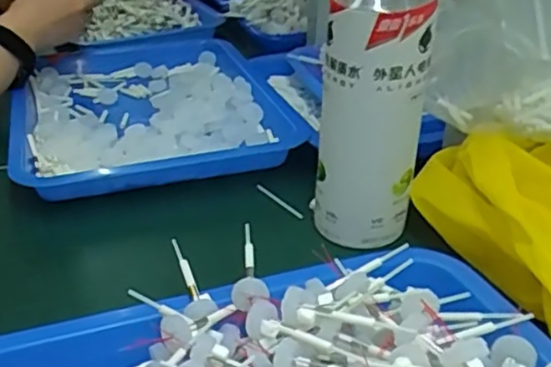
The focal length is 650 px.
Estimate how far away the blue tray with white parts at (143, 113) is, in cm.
70.0
